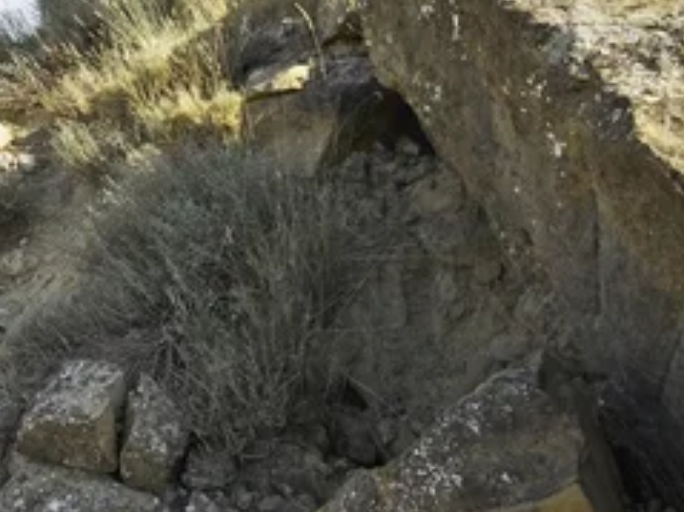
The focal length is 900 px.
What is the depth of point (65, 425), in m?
2.264
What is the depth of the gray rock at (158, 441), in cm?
216.4
